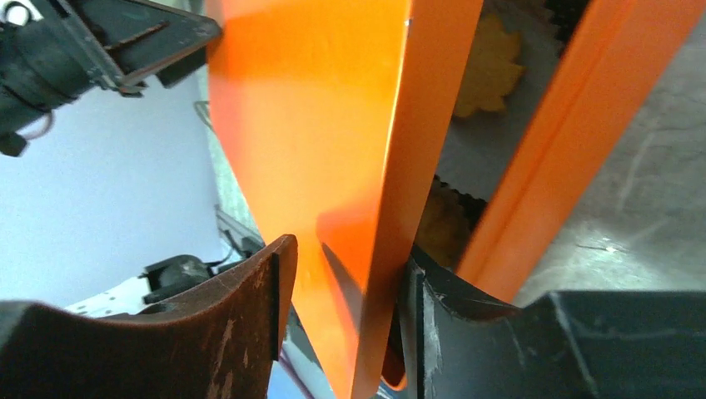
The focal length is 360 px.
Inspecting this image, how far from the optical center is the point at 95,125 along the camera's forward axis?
61.0 centimetres

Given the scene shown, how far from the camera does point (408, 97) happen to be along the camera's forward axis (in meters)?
0.086

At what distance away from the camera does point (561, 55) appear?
0.465 ft

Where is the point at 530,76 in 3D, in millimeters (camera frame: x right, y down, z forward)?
(73, -52, 154)

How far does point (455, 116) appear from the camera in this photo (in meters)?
0.192

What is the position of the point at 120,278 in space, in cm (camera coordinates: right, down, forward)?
(-44.8, 15.2, 66.9)

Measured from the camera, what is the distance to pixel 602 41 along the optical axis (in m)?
0.090

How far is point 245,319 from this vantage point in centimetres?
8.8

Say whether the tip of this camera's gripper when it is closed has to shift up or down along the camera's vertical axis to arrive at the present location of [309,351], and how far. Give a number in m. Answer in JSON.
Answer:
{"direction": "down", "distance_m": 0.172}

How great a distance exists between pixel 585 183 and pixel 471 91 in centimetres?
6.6

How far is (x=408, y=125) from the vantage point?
0.091 meters

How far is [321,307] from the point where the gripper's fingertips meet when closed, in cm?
3.2

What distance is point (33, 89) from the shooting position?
0.896ft

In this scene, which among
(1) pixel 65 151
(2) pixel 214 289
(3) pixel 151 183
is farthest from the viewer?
(3) pixel 151 183

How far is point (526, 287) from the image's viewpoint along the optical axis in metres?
0.176

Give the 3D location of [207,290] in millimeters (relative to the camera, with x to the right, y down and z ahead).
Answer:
(-37, 22, 87)

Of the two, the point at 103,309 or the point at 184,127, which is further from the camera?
the point at 184,127

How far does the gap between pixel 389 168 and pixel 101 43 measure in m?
0.266

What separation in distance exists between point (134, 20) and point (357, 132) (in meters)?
0.248

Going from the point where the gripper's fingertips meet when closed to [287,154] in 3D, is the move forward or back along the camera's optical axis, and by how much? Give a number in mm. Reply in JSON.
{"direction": "forward", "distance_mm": 20}

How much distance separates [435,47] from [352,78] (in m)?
0.029

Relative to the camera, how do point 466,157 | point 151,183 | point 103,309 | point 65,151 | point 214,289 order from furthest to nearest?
point 151,183 → point 65,151 → point 103,309 → point 466,157 → point 214,289

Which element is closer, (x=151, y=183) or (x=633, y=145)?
(x=633, y=145)

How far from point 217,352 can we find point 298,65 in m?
0.111

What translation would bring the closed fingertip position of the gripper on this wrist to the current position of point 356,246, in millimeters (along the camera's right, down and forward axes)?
(5, -3, -32)

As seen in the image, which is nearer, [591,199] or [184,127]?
[591,199]
